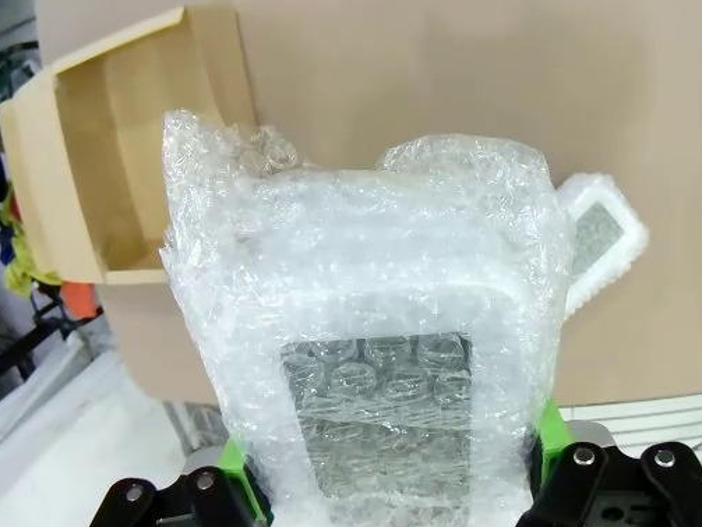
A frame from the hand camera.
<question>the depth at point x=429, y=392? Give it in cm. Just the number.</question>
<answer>10.6</answer>
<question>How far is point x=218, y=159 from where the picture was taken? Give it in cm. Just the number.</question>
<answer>11.4</answer>
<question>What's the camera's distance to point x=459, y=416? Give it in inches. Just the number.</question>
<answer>4.3</answer>
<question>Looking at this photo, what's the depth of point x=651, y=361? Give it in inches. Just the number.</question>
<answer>18.6</answer>
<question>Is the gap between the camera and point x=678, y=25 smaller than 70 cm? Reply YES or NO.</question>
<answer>YES</answer>
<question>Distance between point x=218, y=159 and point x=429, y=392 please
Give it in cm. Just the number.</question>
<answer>7.1</answer>
